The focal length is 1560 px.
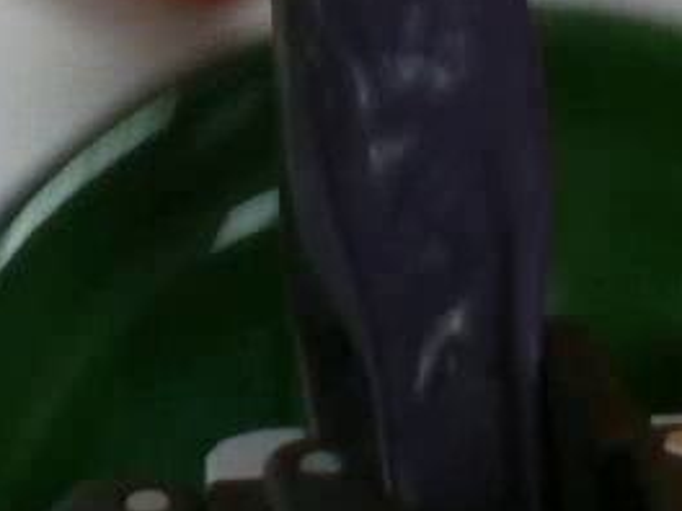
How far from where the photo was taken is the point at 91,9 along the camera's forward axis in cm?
30.6

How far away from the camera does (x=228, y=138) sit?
276mm

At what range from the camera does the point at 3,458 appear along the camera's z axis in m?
0.264

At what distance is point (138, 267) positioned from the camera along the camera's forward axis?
275 millimetres

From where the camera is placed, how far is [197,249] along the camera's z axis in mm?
278

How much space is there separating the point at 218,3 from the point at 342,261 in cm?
14.3

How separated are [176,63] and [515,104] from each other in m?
0.134

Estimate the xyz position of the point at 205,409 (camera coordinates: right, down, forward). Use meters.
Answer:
(-0.024, 0.027, 0.276)

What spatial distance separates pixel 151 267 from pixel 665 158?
94 mm

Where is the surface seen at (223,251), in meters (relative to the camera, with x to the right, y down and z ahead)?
(-0.021, -0.001, 0.280)

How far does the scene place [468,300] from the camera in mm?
174

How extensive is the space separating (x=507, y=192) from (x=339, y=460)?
43 mm

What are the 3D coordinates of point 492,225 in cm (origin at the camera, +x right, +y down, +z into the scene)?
(1.7, -0.3, 17.7)

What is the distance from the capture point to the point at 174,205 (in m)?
0.276

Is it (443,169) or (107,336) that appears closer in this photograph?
(443,169)

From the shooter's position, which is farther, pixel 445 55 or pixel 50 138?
pixel 50 138

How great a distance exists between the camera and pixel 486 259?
176 millimetres

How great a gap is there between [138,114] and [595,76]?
0.264ft

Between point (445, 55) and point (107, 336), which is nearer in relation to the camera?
point (445, 55)

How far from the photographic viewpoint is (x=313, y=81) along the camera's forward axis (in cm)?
18.0
